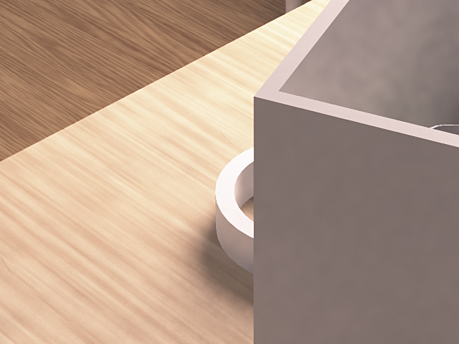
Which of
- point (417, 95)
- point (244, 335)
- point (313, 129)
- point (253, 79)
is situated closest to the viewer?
point (313, 129)

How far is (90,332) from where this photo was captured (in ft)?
2.10

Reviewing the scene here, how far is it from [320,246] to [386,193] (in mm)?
36

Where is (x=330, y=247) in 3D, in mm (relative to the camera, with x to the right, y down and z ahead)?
(33, 25, 430)

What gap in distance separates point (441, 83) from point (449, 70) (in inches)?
0.50

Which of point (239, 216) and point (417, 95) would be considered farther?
point (239, 216)

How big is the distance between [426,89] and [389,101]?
63 millimetres

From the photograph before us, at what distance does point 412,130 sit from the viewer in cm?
39.3

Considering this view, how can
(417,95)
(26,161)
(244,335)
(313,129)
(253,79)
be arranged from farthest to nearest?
1. (253,79)
2. (26,161)
3. (244,335)
4. (417,95)
5. (313,129)

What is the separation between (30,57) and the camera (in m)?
2.54

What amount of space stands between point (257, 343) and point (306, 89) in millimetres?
98

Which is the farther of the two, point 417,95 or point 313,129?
point 417,95

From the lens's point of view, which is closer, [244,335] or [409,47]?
[409,47]

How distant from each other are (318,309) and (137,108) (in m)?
0.36

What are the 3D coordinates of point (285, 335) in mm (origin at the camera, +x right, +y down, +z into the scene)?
(20, 58, 464)

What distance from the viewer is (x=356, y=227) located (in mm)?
421

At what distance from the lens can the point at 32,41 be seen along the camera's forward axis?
259.1 centimetres

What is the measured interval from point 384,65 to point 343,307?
0.12 meters

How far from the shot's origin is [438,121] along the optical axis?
2.110ft

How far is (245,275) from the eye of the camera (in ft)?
2.20

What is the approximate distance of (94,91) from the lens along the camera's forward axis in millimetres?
2445

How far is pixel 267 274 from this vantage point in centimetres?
45.0

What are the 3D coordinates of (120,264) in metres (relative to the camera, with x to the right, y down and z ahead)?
(-0.056, 0.048, 0.679)
